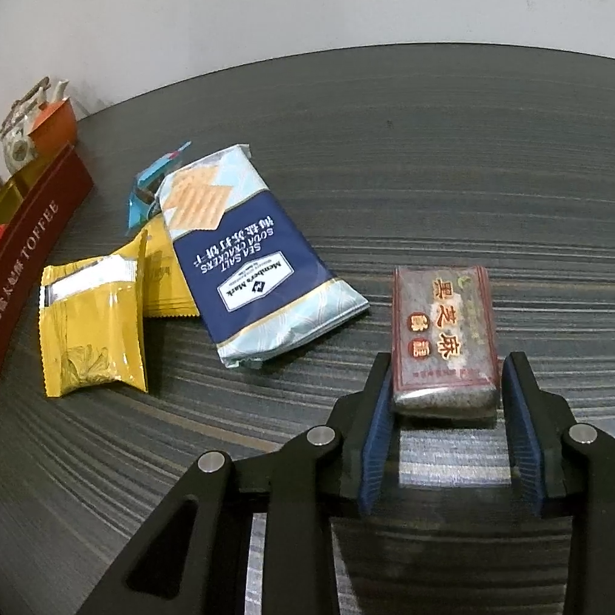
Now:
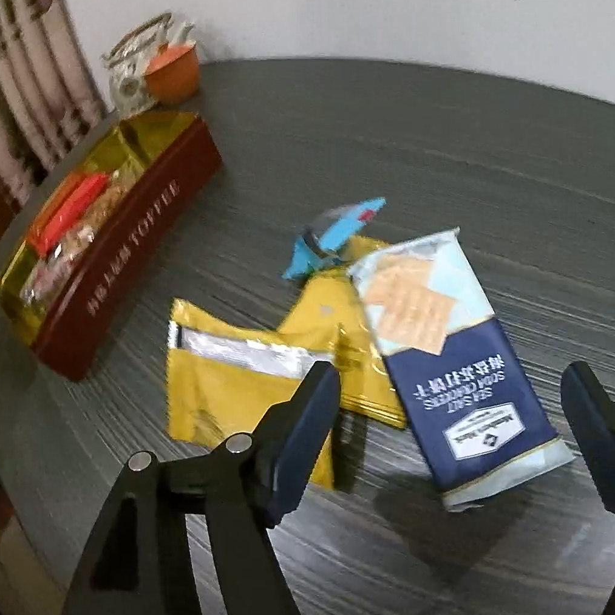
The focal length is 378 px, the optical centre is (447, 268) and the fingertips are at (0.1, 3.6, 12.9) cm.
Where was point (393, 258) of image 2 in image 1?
[186, 172]
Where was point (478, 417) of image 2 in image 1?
[247, 269]
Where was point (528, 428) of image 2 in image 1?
[298, 272]
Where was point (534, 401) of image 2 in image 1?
[306, 247]
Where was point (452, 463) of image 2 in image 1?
[225, 315]
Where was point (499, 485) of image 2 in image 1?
[279, 336]
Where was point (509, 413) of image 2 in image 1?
[277, 261]
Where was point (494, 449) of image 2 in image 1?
[263, 294]
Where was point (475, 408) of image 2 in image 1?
[244, 263]
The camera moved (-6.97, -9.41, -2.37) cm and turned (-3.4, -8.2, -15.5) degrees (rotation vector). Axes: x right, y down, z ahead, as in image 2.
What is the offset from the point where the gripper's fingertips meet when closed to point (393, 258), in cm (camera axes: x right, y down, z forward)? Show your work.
Same point in image 1: (186, 172)
Lens distortion: too large to triangulate
Estimated depth ≈ 20.7 cm
Right of the camera = (x - centre x) × depth / focal length = (393 - 447) × 20.7 / 378 = -3.0 cm
Down from the camera = (y - centre y) × depth / focal length = (258 - 268) × 20.7 / 378 = -0.5 cm
Offset = (right, down, depth) - fingertips = (-3.0, -0.5, 20.7) - (0.1, 3.6, 12.9) = (-3.1, -4.1, 7.8) cm
Would closing now pinch that exact spot? no
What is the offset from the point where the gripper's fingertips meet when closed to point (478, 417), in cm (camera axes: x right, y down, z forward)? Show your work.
Same point in image 1: (247, 269)
Lens distortion: large, but it mostly cancels out here
Corrected for the turn = (247, 269) rotated by (3.4, 8.2, 15.5) degrees = (320, 204)
Shift in y = 204 - 417 = -213 px
Pixels from centre = 204 - 268 = -64 px
Depth = (focal length × move down - pixels from centre × move ahead) / shift = (378 × (-9.41) - (-64) × (-2.37)) / (-213) = (-3556.98 - 151.68) / (-213) = -3708.66 / (-213) = 17.4 cm
Right of the camera ≈ 1.5 cm
Down from the camera ≈ 7.3 cm
Offset = (right, down, depth) - fingertips = (1.5, 7.3, 17.4) - (0.1, 3.6, 12.9) = (1.4, 3.7, 4.5) cm
Would closing now pinch that exact spot? no
